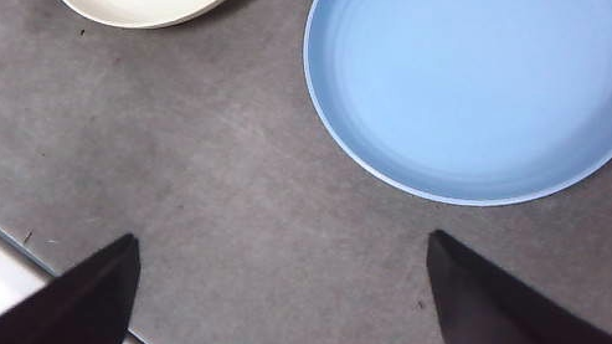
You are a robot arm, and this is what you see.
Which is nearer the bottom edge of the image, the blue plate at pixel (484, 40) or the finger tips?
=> The finger tips
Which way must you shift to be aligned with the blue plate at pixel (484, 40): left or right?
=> right
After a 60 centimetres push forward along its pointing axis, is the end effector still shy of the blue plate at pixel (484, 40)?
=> No
